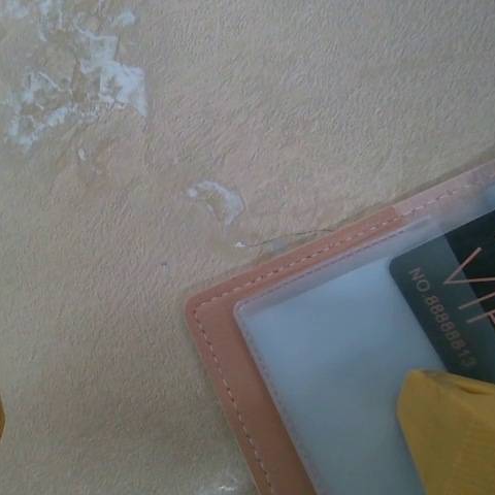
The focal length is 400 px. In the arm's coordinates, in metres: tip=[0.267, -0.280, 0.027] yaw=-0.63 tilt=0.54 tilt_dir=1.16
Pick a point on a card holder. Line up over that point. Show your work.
Card holder: at (305, 381)
Spot straight below the gripper: (201, 379)
Offset right in the picture ≈ 0.026 m
Offset up in the picture ≈ 0.002 m
Picture right, in the arm's axes = (cos(yaw), sin(yaw)) = (cos(-0.63), sin(-0.63)) = (0.808, -0.589)
Picture up, in the arm's axes = (-sin(yaw), cos(yaw)) = (0.589, 0.808)
Move = offset right · picture right + offset up · picture up = 0.026 · (0.808, -0.589) + 0.002 · (0.589, 0.808) = (0.022, -0.014) m
Target = tip + move = (0.267, -0.280) + (0.022, -0.014) = (0.289, -0.294) m
Distance to move = √(0.022² + (-0.014)²) = 0.026 m
Lined up before moving (within 0.02 m)? 0.026 ≥ 0.02, so no
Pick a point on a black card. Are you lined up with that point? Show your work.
Black card: at (459, 281)
Spot straight below the gripper: (201, 379)
Offset right in the picture ≈ 0.059 m
Offset up in the picture ≈ 0.026 m
Picture right, in the arm's axes = (cos(yaw), sin(yaw)) = (cos(-0.63), sin(-0.63)) = (0.808, -0.589)
Picture up, in the arm's axes = (-sin(yaw), cos(yaw)) = (0.589, 0.808)
Move = offset right · picture right + offset up · picture up = 0.059 · (0.808, -0.589) + 0.026 · (0.589, 0.808) = (0.063, -0.014) m
Target = tip + move = (0.267, -0.280) + (0.063, -0.014) = (0.330, -0.294) m
Distance to move = √(0.063² + (-0.014)²) = 0.065 m
Lined up (within 0.02 m)? 0.065 ≥ 0.02, so no
